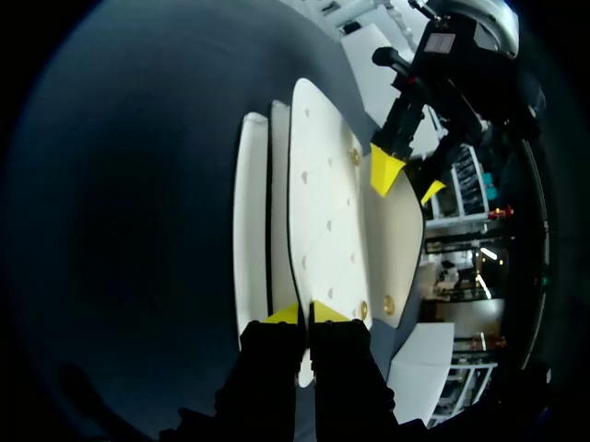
**What's the difference between how far pixel x=438, y=289 is and how far pixel x=200, y=218 is from the camera?
a) 2221 millimeters b) 1454 millimeters c) 3392 millimeters**
c

**Length of the straight line joining the bag near x=323, y=212 and pixel x=468, y=282?
a) 8263 millimeters b) 1545 millimeters c) 2701 millimeters d) 4725 millimeters**
d

**How far from the camera would you say pixel x=454, y=248 is?
a) 1470 millimeters b) 2140 millimeters**
b

**Looking at this photo, is pixel x=299, y=177 or the bag near x=323, y=212 farther from where the picture was taken?
a) pixel x=299, y=177 b) the bag near x=323, y=212**
b

**Pixel x=459, y=294 to pixel x=200, y=218, how far?
a) 1654 millimeters b) 4795 millimeters c) 971 millimeters d) 2816 millimeters**
b

**Pixel x=459, y=294 closer than pixel x=234, y=225?
a) Yes b) No**
b

**Find the depth of pixel x=468, y=282.
a) 14581 millimeters b) 6642 millimeters c) 1378 millimeters d) 3025 millimeters**
d

